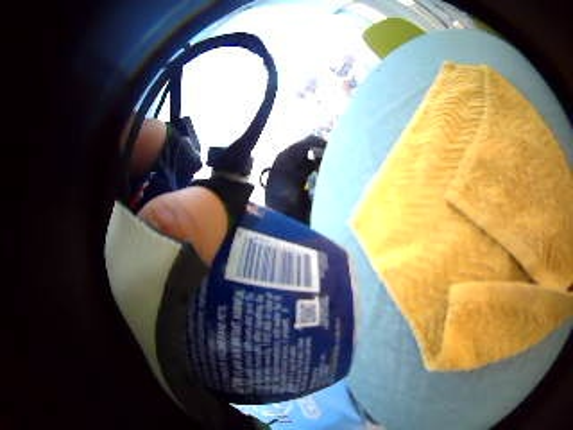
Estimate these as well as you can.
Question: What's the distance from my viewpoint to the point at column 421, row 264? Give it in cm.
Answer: The z-distance from the camera to the point at column 421, row 264 is 10.0 cm.

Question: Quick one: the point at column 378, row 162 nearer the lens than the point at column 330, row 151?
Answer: yes

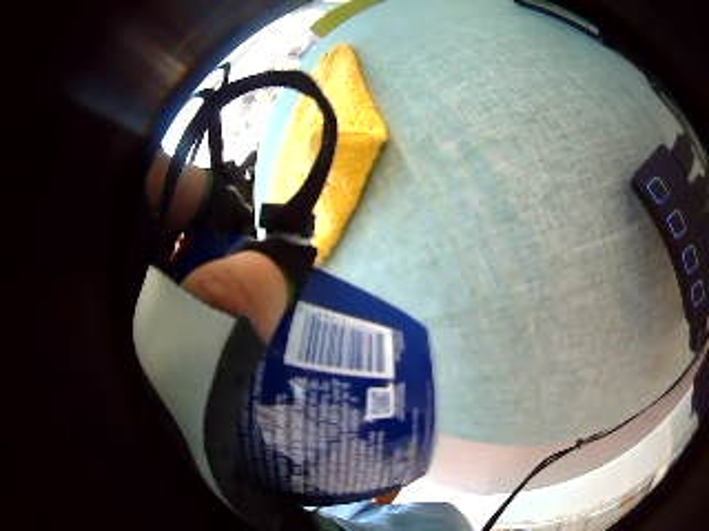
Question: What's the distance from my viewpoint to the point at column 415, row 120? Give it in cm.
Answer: The z-distance from the camera to the point at column 415, row 120 is 10.4 cm.

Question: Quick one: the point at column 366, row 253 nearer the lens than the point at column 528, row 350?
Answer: no

